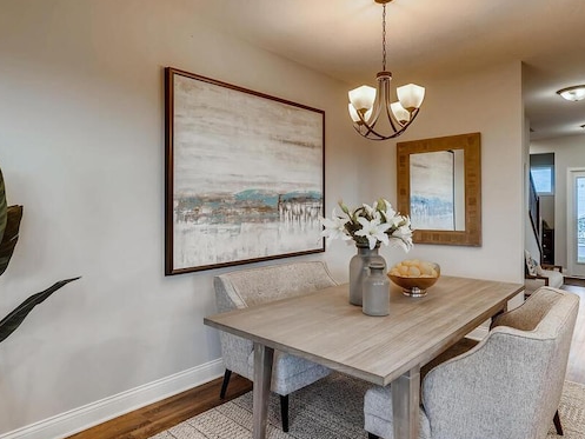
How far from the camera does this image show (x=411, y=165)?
13.9 ft

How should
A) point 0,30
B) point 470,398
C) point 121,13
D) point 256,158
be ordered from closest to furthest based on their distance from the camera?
point 470,398
point 0,30
point 121,13
point 256,158

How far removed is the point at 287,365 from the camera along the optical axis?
2.18 meters

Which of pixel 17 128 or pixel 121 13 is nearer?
pixel 17 128

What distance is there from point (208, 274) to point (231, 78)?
149 cm

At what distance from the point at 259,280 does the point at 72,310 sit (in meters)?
1.09

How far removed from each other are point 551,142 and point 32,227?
8.10 metres

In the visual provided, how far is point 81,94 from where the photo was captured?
2224 mm

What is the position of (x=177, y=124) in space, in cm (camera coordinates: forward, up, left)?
(264, 64, 77)

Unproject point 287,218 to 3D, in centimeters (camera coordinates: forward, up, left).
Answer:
(346, 1, 4)

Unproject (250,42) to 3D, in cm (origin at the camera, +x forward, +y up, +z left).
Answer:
(313, 141, 34)

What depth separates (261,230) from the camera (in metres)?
3.23

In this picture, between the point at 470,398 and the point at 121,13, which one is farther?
the point at 121,13

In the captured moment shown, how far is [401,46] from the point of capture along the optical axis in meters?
3.17

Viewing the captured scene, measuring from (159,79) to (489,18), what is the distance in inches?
89.0

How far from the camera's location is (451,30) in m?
2.86

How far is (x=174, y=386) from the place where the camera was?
2735 mm

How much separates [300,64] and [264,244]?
169 centimetres

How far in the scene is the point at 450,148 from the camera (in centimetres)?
396

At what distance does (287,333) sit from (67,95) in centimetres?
175

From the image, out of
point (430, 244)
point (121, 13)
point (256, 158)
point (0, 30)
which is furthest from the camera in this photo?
point (430, 244)

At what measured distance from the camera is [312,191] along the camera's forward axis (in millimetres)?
3721

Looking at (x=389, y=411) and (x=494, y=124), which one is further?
(x=494, y=124)
